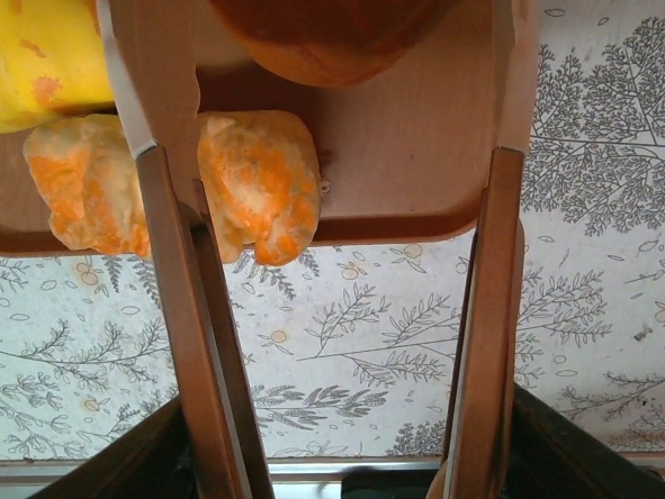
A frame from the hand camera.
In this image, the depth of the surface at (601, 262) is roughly 211 mm.
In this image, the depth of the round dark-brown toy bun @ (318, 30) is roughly 156 mm.
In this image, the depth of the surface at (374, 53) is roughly 167 mm.
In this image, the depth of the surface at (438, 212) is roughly 202 mm.
